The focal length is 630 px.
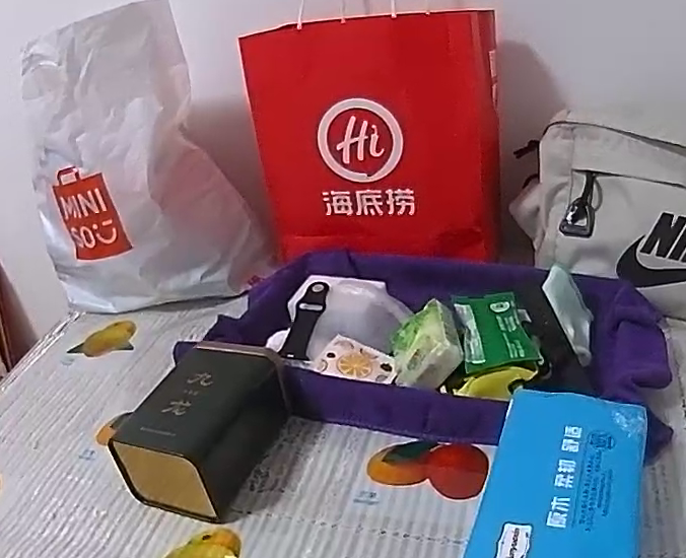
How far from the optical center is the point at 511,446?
0.340 m

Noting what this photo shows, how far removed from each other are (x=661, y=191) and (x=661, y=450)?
251mm

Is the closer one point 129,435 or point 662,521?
point 662,521

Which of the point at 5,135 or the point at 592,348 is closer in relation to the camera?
the point at 592,348

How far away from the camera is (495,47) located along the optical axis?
0.615 m

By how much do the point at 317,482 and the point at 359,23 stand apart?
0.402m

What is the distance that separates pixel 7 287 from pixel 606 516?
3.259 feet

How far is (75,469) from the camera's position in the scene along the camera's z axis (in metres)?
0.468

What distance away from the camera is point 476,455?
41.7 cm

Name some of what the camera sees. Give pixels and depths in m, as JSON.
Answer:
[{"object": "blue tissue pack", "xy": [557, 512], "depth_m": 0.286}, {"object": "purple fabric tray", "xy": [634, 342], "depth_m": 0.451}, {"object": "dark tea tin", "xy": [197, 427], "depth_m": 0.390}]

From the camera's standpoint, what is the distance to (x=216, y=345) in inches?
18.89

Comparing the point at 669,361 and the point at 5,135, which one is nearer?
the point at 669,361

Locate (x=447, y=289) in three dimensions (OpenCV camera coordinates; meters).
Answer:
(0.102, 0.010, 0.611)

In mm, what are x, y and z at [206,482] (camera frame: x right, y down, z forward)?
(-90, 126, 378)

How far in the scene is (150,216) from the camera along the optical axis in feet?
1.983

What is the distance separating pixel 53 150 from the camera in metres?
0.591

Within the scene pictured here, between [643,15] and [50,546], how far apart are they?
744 mm

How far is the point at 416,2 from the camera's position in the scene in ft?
2.120
